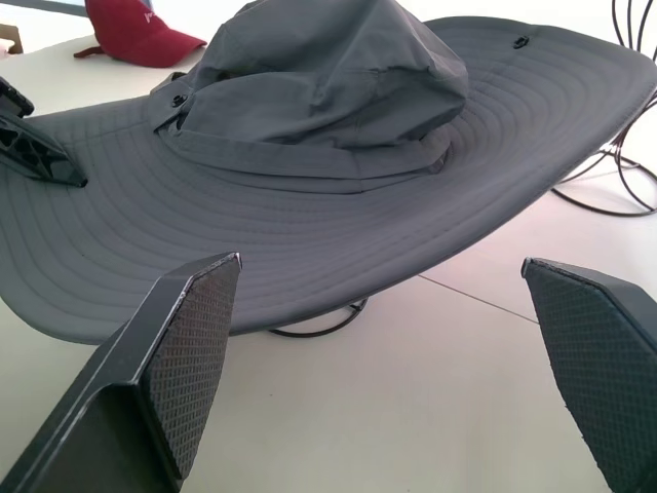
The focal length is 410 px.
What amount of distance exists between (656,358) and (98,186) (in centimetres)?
23.2

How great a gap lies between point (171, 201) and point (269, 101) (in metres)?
0.079

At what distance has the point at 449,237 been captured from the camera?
0.123 m

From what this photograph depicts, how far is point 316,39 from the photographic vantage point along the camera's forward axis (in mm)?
222

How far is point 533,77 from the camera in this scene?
21.7 cm

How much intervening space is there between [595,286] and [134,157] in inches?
8.92

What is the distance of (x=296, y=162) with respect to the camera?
22.3 cm

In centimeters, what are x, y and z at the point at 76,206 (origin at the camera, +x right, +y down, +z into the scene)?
(-12.2, -1.9, 19.9)

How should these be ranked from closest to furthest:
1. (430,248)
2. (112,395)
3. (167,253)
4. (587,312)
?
1. (112,395)
2. (587,312)
3. (430,248)
4. (167,253)

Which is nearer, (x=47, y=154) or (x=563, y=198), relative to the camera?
(x=47, y=154)

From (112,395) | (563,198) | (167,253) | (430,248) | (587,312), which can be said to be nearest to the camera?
(112,395)

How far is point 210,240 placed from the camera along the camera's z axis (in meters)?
0.189

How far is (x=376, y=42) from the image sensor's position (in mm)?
204

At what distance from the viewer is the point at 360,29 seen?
8.24 inches

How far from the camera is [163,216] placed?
201 millimetres

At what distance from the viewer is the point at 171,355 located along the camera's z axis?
0.213 feet

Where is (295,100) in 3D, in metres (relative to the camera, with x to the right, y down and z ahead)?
(-0.016, -0.082, 0.227)

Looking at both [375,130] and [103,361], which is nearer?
[103,361]

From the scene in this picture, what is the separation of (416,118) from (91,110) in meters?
0.192

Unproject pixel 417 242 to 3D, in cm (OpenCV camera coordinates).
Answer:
(2.9, -0.1, 12.6)

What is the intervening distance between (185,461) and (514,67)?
252mm

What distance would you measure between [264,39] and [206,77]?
0.138 feet
